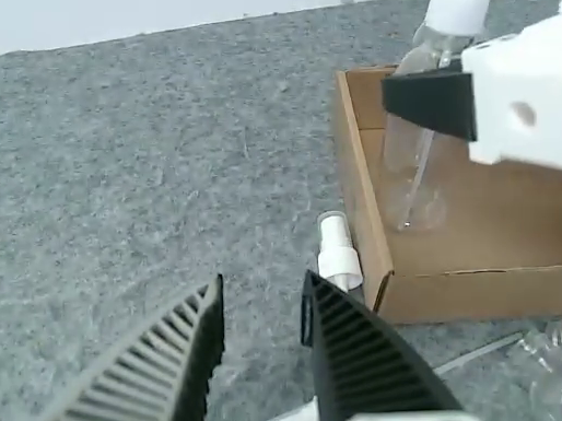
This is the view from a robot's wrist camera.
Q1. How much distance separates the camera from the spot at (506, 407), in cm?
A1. 23.5

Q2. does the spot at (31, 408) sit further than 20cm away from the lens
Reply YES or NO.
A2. YES

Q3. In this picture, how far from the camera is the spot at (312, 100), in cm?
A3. 38.8

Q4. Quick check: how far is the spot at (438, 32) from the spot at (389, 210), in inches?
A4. 4.2

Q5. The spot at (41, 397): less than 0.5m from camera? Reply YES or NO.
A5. YES

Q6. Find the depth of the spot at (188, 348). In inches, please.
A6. 3.8

